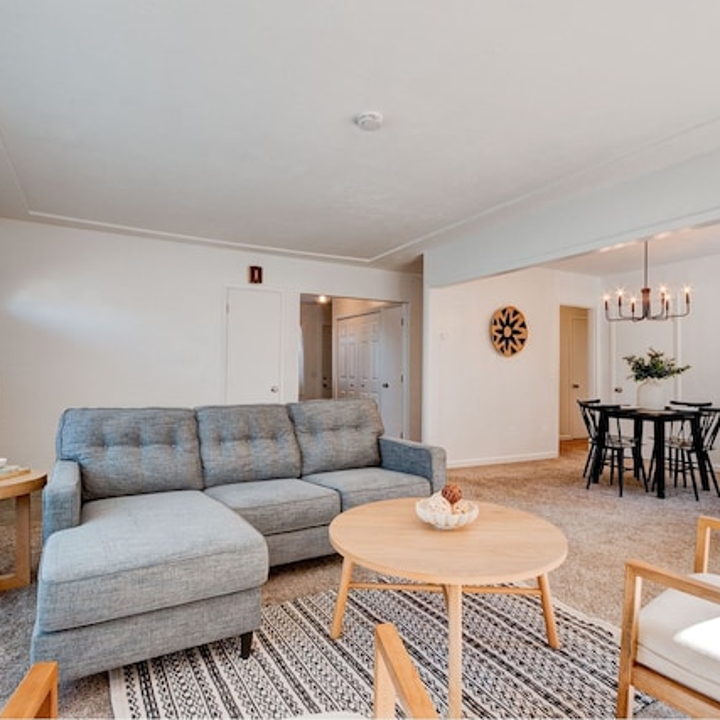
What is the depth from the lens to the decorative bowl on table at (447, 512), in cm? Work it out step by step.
Edges: (415, 504), (476, 520)
True size across the line of sight: about 24.3 cm
Apparent size = sqrt((476 - 415)^2 + (520 - 504)^2) = 63 px
Focal length: about 490 px
Depth = focal length * true size / apparent size = 490 * 24.3 / 63 = 189.0 cm
